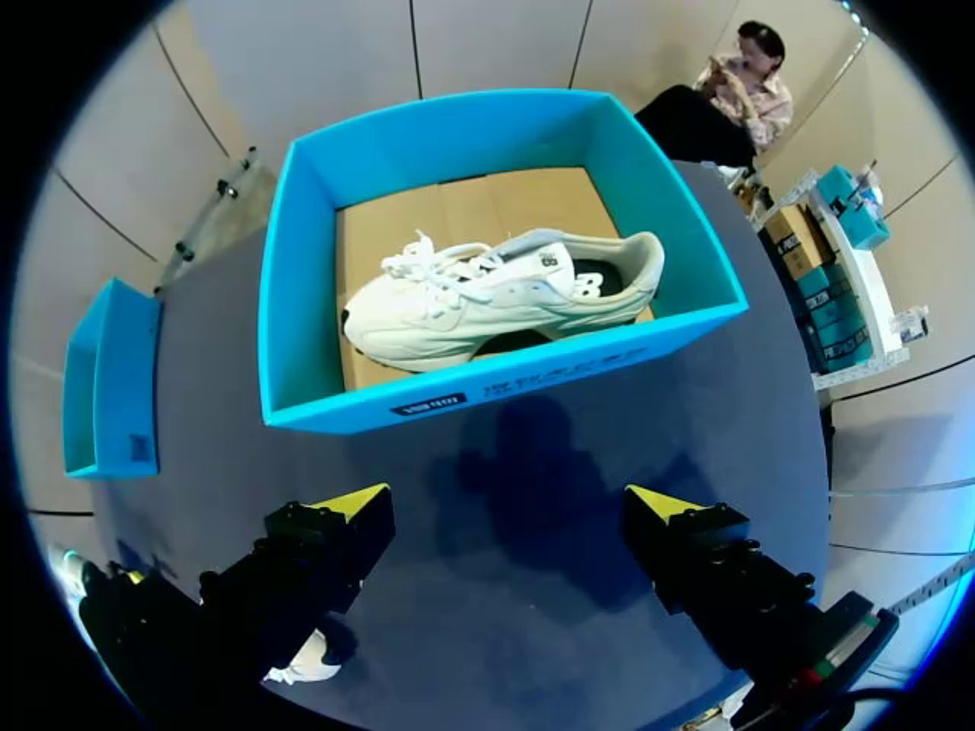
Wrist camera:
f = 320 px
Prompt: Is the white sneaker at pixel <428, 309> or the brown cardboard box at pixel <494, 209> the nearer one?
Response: The white sneaker

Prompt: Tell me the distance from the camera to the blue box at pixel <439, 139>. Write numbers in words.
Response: Eleven inches

